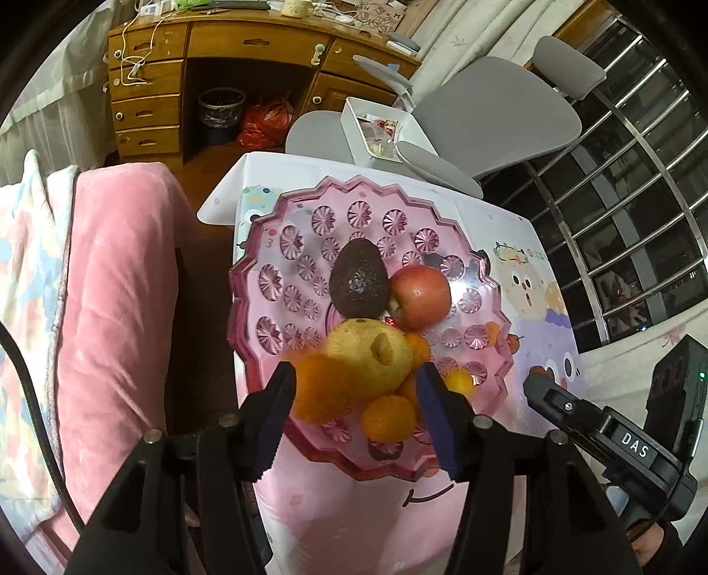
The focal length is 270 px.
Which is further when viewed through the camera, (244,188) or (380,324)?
(244,188)

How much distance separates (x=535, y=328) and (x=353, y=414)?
39.9 centimetres

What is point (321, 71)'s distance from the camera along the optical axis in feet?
2.394

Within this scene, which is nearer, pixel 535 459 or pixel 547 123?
pixel 535 459

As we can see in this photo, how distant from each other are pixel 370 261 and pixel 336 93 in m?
0.963

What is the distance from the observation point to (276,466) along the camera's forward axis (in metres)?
0.196

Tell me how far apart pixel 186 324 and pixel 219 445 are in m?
0.826

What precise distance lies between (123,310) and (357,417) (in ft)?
1.206

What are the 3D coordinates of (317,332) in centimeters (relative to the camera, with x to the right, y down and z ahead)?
(-3.3, 3.0, 25.2)

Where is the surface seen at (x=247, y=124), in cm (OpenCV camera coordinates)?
(-52.1, -87.1, 107.3)

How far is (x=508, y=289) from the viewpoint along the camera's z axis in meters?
0.416

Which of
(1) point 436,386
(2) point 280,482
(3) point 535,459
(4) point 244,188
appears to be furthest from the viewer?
(4) point 244,188

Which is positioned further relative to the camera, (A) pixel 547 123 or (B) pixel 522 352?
(A) pixel 547 123

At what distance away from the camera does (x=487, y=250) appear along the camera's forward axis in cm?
43.1

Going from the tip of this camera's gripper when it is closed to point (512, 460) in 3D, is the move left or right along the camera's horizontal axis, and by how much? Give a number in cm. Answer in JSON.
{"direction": "right", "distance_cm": 4.6}

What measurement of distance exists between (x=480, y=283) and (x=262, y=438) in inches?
11.21

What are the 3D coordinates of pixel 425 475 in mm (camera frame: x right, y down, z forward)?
(77, 187, 240)

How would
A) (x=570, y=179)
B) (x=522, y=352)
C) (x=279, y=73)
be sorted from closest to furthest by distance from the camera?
(x=522, y=352) → (x=570, y=179) → (x=279, y=73)

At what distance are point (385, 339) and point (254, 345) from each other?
10.1 cm

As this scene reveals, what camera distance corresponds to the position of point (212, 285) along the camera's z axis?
82.0cm

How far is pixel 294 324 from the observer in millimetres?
229

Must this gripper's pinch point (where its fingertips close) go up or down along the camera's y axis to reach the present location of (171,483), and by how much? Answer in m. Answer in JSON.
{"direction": "down", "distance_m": 0.019}

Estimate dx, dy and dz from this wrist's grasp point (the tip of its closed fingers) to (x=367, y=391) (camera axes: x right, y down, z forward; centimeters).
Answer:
(1.1, 3.3, 6.4)

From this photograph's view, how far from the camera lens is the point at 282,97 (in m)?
1.049

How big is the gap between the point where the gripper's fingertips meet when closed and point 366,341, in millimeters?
74

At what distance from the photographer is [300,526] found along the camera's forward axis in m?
0.178

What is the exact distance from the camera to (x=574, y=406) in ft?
0.393
